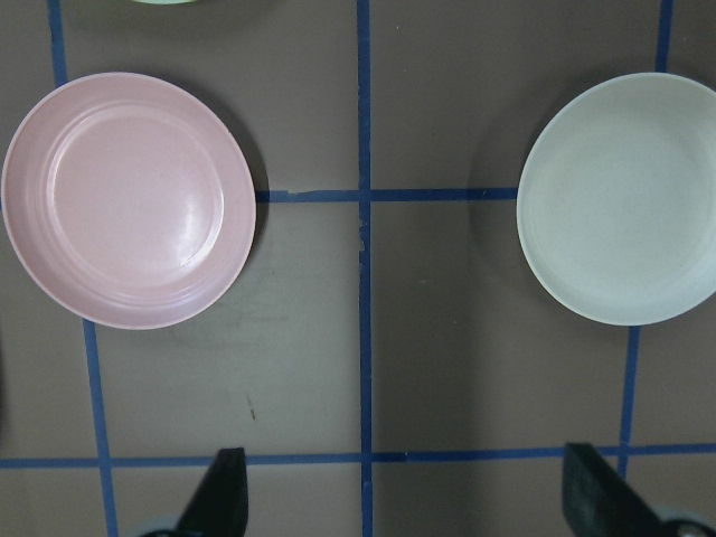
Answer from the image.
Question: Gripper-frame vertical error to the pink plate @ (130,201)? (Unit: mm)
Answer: up: 83 millimeters

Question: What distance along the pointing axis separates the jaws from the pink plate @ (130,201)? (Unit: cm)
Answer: 28.3 centimeters

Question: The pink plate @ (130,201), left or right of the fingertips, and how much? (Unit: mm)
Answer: left: 207 millimeters

